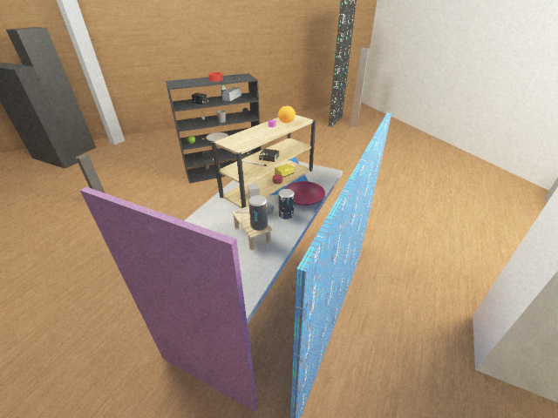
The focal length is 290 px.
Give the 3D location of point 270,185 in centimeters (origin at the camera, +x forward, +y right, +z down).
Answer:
(148.4, -4.2, -12.2)

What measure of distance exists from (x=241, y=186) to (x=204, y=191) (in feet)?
4.81

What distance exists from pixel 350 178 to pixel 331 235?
22.1 cm

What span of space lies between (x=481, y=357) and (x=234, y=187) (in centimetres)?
140.5

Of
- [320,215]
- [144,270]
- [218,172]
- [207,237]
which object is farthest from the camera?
[320,215]

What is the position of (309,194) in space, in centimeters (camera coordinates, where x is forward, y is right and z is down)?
(142.2, 14.7, -7.0)

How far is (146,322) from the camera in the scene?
1220mm

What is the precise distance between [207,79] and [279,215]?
1.72 metres

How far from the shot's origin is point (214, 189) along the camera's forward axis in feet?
8.65

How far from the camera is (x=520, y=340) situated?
115.6 centimetres

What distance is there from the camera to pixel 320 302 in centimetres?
87.1

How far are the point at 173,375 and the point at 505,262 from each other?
208.2cm

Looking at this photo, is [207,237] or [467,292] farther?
[467,292]

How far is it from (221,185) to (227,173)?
9.4 cm

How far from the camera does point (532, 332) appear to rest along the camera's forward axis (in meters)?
1.11

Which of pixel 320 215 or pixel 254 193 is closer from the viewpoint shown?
pixel 254 193

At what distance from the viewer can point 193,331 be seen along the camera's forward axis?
3.397ft

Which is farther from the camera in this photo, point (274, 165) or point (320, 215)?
point (320, 215)

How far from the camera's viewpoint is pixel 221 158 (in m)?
2.75

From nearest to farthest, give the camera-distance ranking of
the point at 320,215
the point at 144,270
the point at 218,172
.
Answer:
the point at 144,270, the point at 218,172, the point at 320,215

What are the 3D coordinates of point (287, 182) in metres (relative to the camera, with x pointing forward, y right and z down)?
(1.503, 0.043, -0.138)

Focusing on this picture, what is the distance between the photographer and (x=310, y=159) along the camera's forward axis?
5.166 ft

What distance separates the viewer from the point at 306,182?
1446 millimetres
